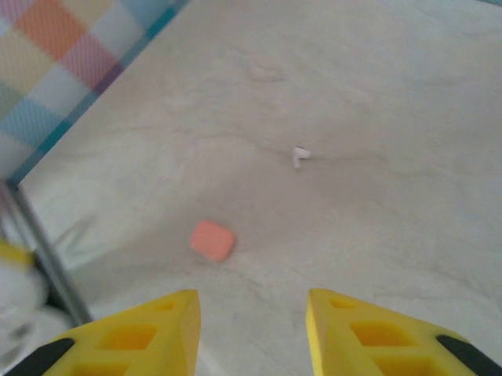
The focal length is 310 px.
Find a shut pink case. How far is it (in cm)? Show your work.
Pixel: (212, 240)
Edges: (194, 231), (232, 250)
Size in pixels = sqrt((232 - 194)^2 + (250 - 231)^2) = 42 px
Physical size ≈ 6.0 cm
Depth = focal length * physical size / size in pixels = 310 * 6.0 / 42 = 44.3 cm
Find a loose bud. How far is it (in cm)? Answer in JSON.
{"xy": [300, 156], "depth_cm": 42.3}
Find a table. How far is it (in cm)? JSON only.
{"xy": [376, 94], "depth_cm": 42.6}
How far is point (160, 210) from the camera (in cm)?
47.8
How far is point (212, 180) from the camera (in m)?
0.466
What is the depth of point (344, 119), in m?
0.429
